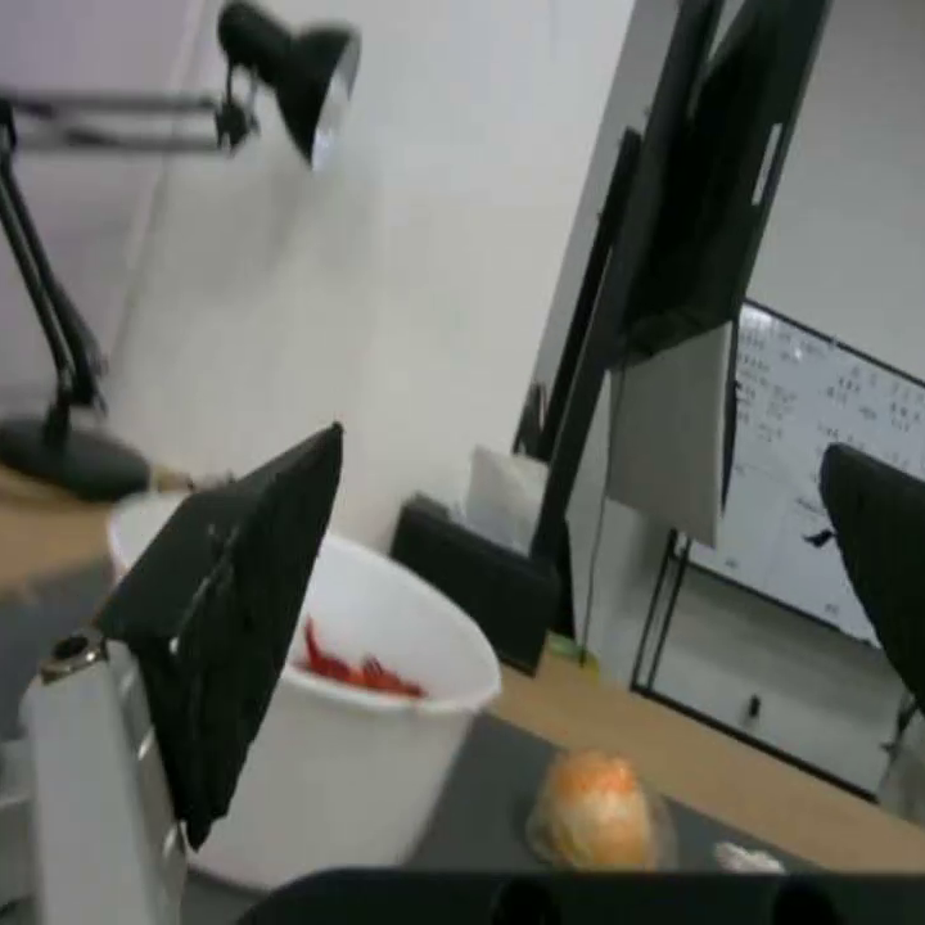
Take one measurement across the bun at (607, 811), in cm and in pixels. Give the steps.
Physical size ≈ 10.1 cm
Edges: (532, 811), (666, 811)
Size in the image = 666 − 532 = 134 px
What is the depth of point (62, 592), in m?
0.45
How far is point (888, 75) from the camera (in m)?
2.99
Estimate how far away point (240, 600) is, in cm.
8.8
